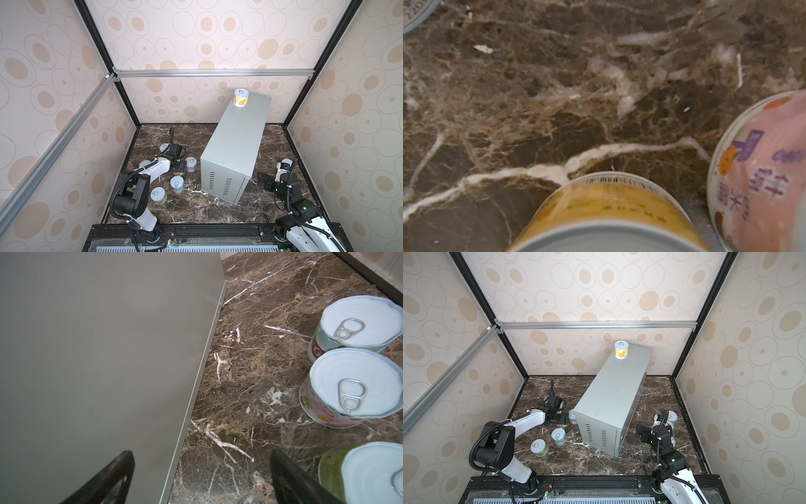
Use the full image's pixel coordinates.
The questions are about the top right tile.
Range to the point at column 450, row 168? ~12.7 cm
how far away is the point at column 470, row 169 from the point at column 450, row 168 ~0.8 cm
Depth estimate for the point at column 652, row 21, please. ~12.4 cm
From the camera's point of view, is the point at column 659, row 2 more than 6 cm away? yes
